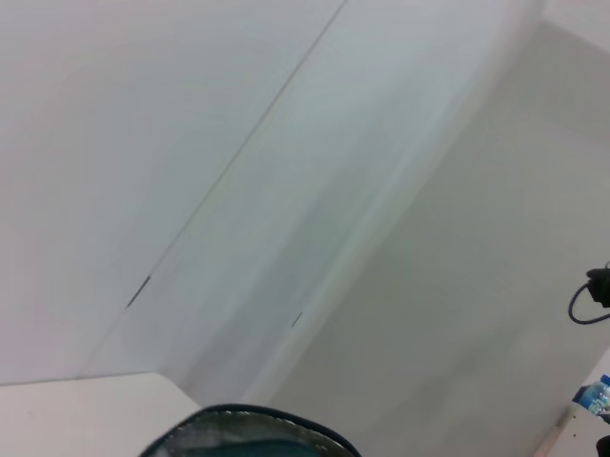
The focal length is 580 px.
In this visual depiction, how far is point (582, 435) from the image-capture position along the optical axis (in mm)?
1427

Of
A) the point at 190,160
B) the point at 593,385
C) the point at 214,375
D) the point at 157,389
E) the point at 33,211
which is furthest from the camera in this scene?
the point at 593,385

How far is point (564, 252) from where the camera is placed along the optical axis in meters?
1.475

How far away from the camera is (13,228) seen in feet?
1.488

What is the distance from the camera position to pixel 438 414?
1.457 metres

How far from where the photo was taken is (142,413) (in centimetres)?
72.2

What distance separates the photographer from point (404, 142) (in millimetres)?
1153

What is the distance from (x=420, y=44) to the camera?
2.955 ft

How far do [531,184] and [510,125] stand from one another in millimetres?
164

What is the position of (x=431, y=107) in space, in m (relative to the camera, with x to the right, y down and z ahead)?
(0.262, -0.246, 1.154)

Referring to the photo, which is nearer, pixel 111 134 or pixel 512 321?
pixel 111 134

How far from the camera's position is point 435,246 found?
1.509 metres

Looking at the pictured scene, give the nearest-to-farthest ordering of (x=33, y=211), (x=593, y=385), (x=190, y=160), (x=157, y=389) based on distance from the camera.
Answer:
(x=33, y=211) < (x=190, y=160) < (x=157, y=389) < (x=593, y=385)

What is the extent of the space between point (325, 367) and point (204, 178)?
3.200 feet

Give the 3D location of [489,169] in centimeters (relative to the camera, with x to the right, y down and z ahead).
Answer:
(49.5, -16.0, 151.7)

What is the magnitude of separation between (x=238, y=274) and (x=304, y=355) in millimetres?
681

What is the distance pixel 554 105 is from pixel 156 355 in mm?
1216

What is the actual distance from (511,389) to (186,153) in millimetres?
1179

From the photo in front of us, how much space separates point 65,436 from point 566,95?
143.2cm

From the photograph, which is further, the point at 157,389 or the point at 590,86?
the point at 590,86

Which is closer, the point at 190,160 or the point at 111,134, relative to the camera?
the point at 111,134

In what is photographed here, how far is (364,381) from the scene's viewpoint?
1.484 m

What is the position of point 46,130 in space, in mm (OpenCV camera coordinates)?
(-180, -72, 417)
